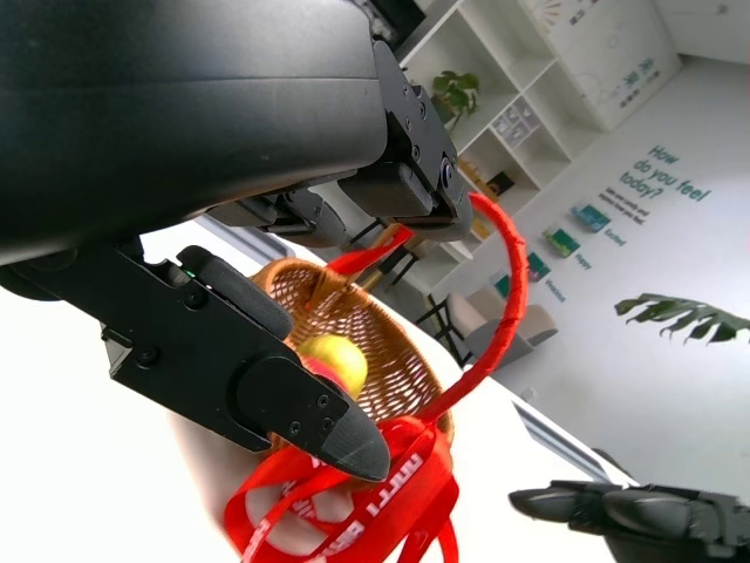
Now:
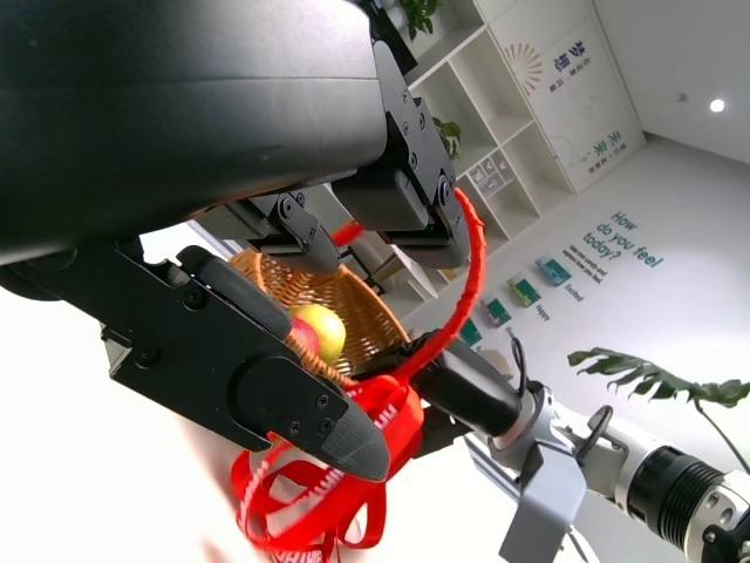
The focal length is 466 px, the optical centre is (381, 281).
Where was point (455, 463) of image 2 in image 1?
[509, 437]
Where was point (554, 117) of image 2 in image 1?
[578, 53]
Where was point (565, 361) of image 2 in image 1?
[612, 311]
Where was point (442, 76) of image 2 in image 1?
[453, 25]
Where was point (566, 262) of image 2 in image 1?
[604, 206]
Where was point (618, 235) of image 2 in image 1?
[658, 171]
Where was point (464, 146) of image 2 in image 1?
[484, 96]
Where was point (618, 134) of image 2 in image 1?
[650, 61]
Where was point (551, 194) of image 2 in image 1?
[581, 135]
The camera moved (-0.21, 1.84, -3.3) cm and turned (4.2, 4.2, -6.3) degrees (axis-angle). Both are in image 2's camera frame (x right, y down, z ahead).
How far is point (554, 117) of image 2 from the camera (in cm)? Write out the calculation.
In image 1: (578, 53)
Lens distortion: small
Corrected for the turn = (578, 53) rotated by (-4.2, -4.2, 6.3) degrees = (554, 119)
Parallax in y = 119 - 117 = 2 px, too small to triangulate
Depth ≈ 365.9 cm
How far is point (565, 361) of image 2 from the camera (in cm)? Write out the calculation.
In image 1: (612, 311)
Lens distortion: small
Corrected for the turn = (612, 311) rotated by (-4.2, -4.2, 6.3) degrees = (566, 367)
Parallax in y = 367 - 361 = 6 px, too small to triangulate
Depth ≈ 307.3 cm
